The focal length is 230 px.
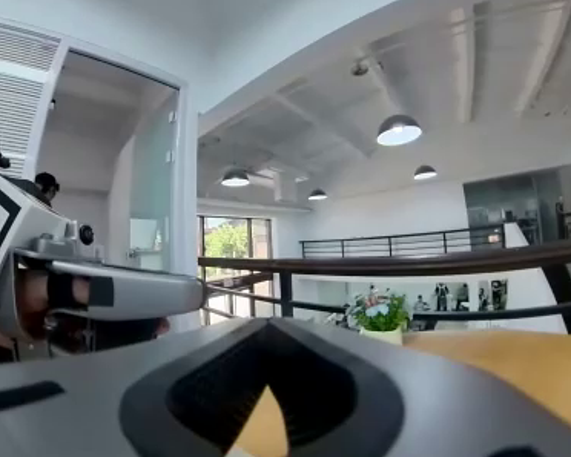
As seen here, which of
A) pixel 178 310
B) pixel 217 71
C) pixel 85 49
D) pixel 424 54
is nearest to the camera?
pixel 178 310

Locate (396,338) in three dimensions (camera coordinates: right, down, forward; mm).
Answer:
(285, 283, 547)

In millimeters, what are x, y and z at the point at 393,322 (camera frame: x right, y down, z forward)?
(278, 245, 558)

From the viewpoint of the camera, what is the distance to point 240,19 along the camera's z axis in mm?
1362

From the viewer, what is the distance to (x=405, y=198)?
516.0 cm

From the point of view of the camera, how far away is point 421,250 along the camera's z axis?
4.96m

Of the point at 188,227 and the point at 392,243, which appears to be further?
the point at 392,243

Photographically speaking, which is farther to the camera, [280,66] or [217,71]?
[217,71]

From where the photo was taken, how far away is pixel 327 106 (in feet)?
11.89

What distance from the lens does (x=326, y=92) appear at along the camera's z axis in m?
3.22

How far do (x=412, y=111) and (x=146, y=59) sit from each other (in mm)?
4482

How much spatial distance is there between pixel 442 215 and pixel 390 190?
52.64 inches

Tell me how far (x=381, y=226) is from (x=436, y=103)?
3.00 metres

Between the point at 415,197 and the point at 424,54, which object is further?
the point at 415,197

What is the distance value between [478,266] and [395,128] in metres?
1.74

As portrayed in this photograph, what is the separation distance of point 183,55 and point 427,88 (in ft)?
12.53

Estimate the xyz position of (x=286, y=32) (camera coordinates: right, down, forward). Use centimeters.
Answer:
(2.1, -110.1, 105.0)

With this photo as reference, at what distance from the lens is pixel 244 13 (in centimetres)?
132.7

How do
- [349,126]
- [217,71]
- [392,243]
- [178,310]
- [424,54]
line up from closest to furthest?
[178,310] < [217,71] < [424,54] < [349,126] < [392,243]

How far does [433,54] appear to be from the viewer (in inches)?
95.54

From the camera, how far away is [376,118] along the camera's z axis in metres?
4.06

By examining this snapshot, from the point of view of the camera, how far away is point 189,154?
1418mm

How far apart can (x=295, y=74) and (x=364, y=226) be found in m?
5.07
